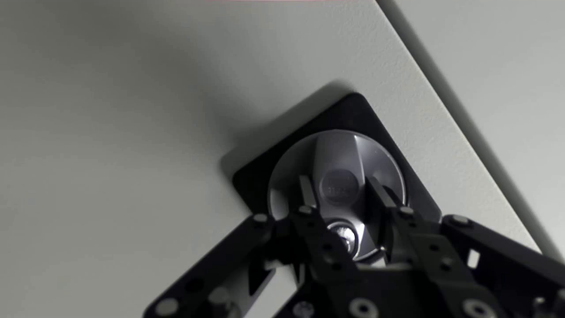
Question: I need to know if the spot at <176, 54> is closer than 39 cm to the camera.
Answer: Yep.

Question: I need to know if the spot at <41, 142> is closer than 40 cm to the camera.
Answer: Yep.

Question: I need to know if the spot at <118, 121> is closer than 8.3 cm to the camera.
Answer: Nope.

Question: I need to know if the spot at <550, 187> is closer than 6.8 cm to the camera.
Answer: Nope.

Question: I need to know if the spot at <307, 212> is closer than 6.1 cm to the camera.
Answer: Nope.

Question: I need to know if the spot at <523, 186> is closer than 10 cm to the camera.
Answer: Nope.

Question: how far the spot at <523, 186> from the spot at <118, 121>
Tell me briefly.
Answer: About 22.6 cm.

